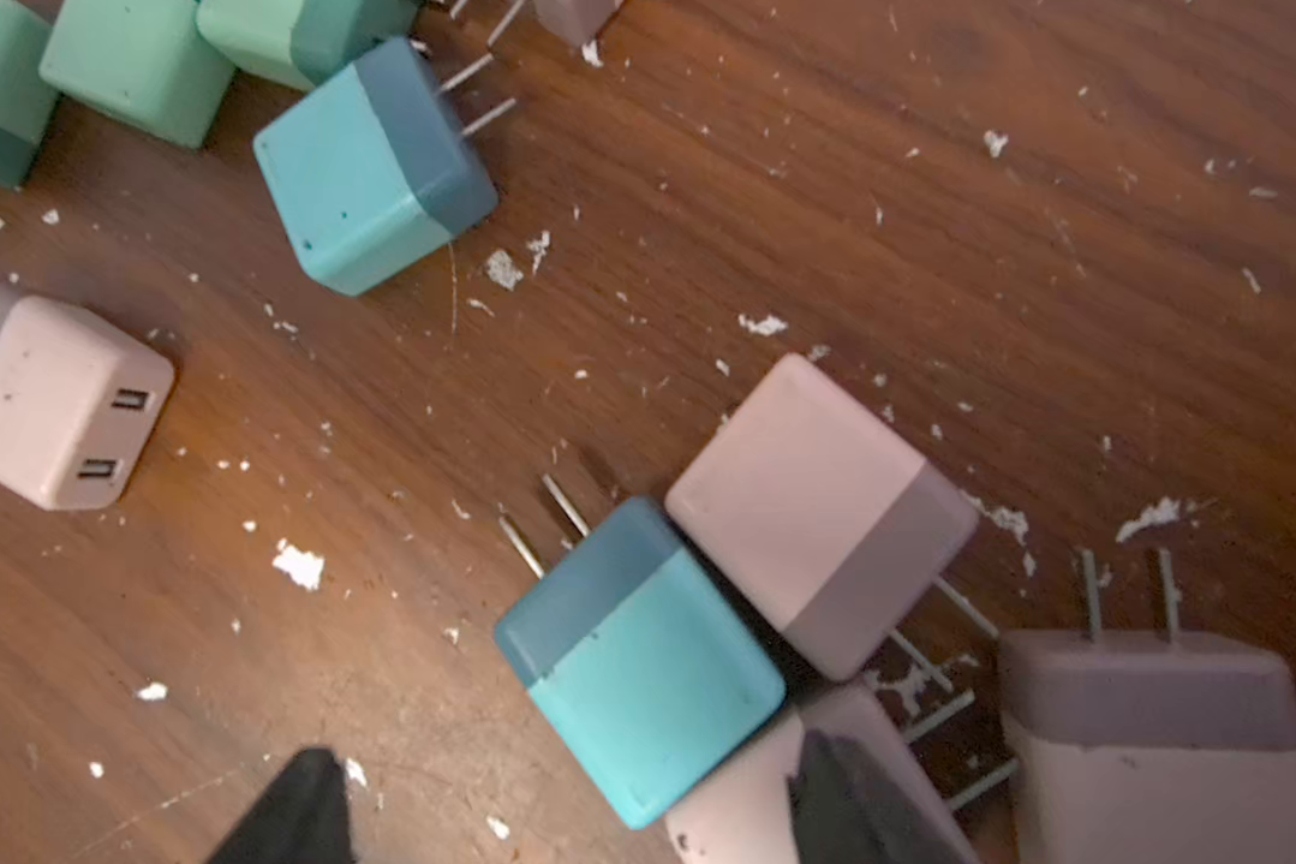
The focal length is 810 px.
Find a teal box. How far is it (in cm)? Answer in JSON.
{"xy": [641, 667], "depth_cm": 16.1}
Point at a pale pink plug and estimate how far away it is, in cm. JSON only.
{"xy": [48, 392], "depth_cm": 20.8}
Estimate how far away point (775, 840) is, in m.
0.151
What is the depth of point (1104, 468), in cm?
17.4
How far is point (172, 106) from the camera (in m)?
0.225
